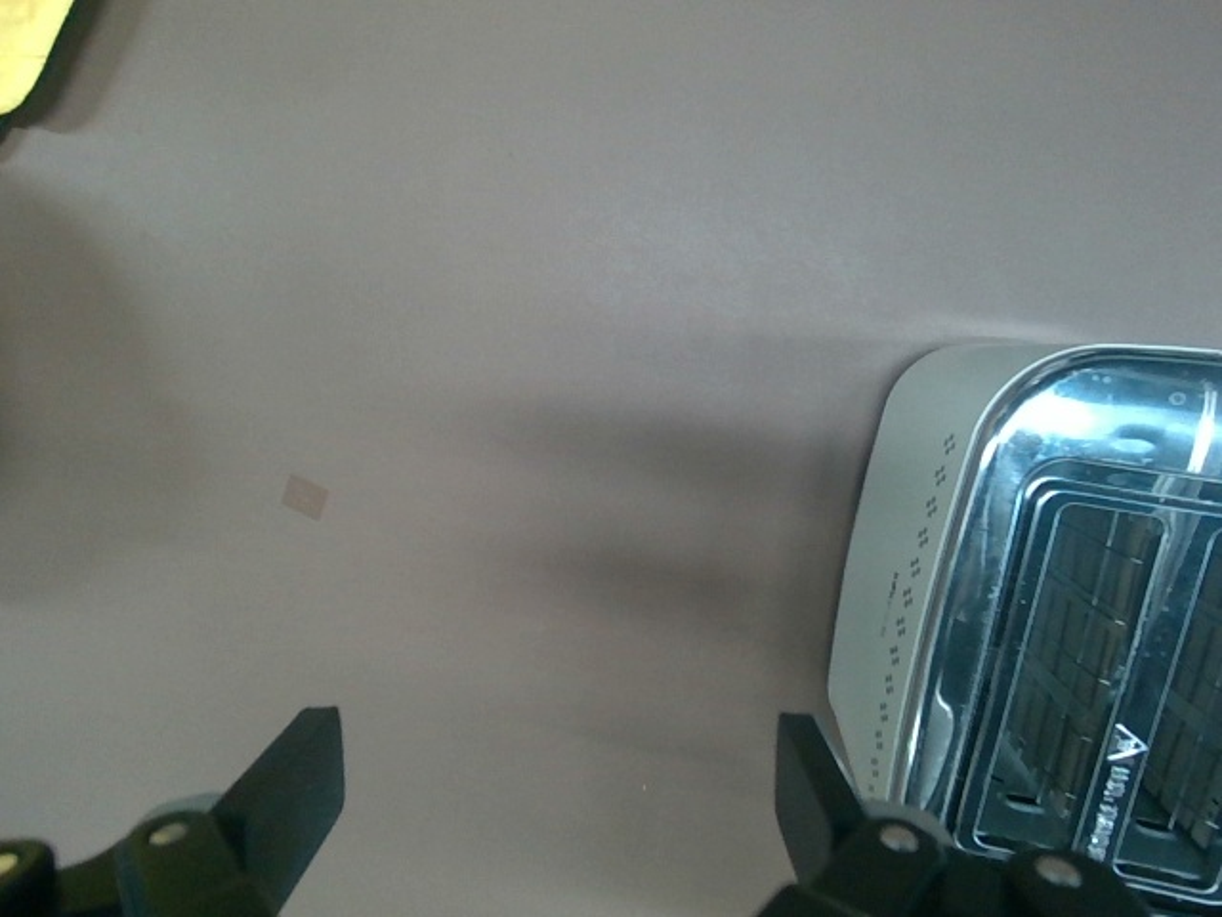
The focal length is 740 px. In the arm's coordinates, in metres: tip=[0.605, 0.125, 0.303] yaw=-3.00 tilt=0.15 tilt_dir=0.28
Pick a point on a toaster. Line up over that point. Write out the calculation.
Toaster: pixel (1007, 658)
Going straight down, the gripper lands at: (664, 490)
Gap right in the image ≈ 0.140 m
Gap up in the image ≈ -0.029 m
Image right, in the arm's axes = (cos(yaw), sin(yaw)) = (cos(-3.00), sin(-3.00)) = (-0.990, -0.141)
Image up, in the arm's axes = (-sin(yaw), cos(yaw)) = (0.141, -0.990)
Move = gap right * image right + gap up * image up = 0.140 * (-0.990, -0.141) + (-0.029) * (0.141, -0.990) = (-0.143, 0.009) m
Goal = tip + move = (0.605, 0.125) + (-0.143, 0.009) = (0.462, 0.134) m
Length of the move = sqrt((-0.143)^2 + 0.009^2) = 0.143 m
Lined up already (within 0.02 m)? 0.143 >= 0.02, so no
